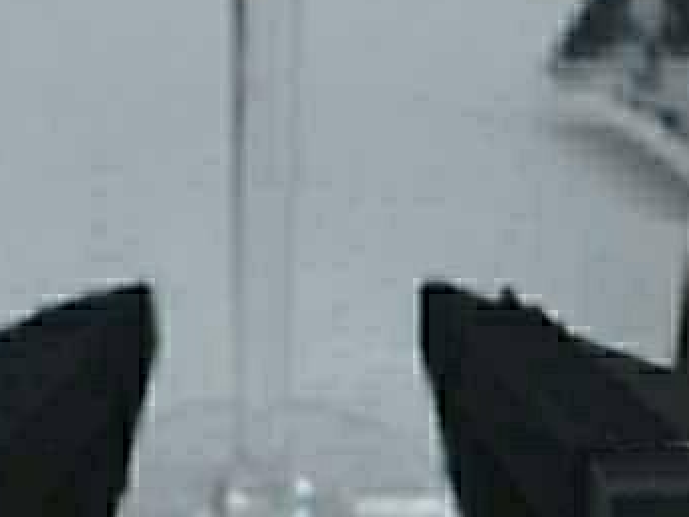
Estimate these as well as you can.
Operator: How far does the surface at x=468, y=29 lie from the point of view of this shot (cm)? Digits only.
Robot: 41.2
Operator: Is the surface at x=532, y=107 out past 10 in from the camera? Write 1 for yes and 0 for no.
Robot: 1
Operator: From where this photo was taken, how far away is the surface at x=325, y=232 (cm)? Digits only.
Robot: 30.6
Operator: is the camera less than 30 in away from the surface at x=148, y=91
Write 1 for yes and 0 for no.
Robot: 1
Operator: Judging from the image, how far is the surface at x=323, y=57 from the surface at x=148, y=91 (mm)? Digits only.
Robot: 54
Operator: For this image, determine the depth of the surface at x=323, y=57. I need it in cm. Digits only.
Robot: 39.3
